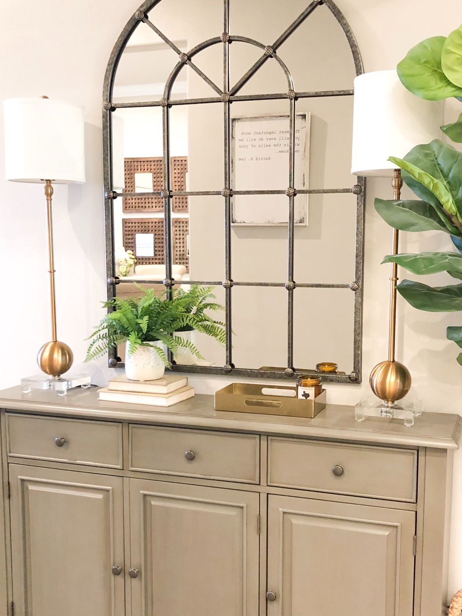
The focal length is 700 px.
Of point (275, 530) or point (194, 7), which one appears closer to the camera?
point (275, 530)

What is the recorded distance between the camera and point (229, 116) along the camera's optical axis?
224 cm

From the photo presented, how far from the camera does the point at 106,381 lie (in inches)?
98.4

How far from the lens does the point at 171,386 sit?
2133 mm

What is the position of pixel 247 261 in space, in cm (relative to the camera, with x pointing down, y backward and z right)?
(-15, -224, 5)

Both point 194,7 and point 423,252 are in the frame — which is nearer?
point 423,252

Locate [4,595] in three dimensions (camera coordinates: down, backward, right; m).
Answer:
(0.95, -2.29, -0.74)

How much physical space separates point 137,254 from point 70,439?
25.8 inches

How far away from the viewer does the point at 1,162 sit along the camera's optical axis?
2.60 metres

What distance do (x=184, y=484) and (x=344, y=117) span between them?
3.92ft

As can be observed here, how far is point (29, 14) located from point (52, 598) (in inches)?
77.7

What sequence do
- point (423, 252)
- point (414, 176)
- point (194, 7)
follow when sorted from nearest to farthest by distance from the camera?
point (414, 176) → point (423, 252) → point (194, 7)

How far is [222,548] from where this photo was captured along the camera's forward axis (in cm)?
198

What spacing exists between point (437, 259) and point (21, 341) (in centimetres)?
161

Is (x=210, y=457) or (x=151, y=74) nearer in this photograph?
(x=210, y=457)

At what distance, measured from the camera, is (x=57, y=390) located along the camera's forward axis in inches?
91.1

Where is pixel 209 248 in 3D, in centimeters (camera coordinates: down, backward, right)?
(-19, -229, -7)

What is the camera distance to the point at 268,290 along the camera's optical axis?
2.22 metres

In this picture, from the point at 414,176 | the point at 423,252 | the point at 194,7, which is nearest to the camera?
the point at 414,176

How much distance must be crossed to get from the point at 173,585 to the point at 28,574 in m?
0.54

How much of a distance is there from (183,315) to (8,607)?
3.72ft

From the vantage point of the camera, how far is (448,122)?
1.99m

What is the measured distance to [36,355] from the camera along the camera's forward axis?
252 centimetres
